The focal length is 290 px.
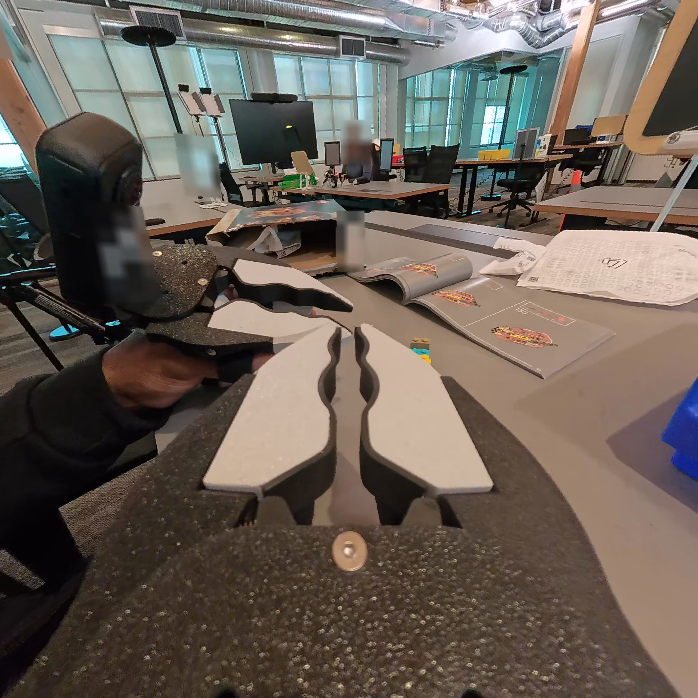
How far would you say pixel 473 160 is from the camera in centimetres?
407.6

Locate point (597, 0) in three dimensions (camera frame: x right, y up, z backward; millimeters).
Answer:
(3602, 5058, -4251)

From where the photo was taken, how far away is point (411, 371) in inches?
3.84

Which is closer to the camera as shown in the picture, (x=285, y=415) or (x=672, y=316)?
(x=285, y=415)

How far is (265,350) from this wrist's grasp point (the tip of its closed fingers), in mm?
73

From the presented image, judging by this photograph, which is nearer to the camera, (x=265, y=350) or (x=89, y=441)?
(x=265, y=350)

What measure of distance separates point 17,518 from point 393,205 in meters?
2.813

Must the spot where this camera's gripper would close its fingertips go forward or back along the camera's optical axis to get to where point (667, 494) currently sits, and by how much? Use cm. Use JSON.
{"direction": "forward", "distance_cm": 2.6}

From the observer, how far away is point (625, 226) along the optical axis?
4.677 feet

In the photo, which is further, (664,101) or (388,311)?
(664,101)

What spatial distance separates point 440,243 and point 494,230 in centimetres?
15.1

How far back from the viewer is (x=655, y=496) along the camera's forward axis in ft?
0.554

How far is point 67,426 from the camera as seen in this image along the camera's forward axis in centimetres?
21.5

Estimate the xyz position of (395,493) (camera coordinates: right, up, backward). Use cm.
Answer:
(1.1, -3.4, -7.0)

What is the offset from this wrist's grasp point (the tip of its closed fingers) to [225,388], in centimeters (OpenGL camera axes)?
(-11.8, -4.8, -13.7)

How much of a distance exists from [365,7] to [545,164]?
371.8cm

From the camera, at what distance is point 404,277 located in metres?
0.388

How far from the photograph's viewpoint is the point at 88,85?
15.699ft

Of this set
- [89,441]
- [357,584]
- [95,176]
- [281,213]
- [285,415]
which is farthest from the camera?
[281,213]

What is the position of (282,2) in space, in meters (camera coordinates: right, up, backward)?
(-0.947, 4.915, -4.157)

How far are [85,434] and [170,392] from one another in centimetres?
7.1

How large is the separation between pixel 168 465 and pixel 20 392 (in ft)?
0.825

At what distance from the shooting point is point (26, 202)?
61.69 inches

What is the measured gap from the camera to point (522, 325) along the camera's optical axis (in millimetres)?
328

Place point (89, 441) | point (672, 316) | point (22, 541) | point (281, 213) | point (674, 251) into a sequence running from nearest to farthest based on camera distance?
point (89, 441) → point (22, 541) → point (672, 316) → point (674, 251) → point (281, 213)

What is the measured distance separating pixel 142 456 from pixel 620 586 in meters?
0.403

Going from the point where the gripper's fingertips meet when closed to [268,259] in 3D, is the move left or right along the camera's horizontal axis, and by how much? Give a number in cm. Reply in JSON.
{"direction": "left", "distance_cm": 6.1}
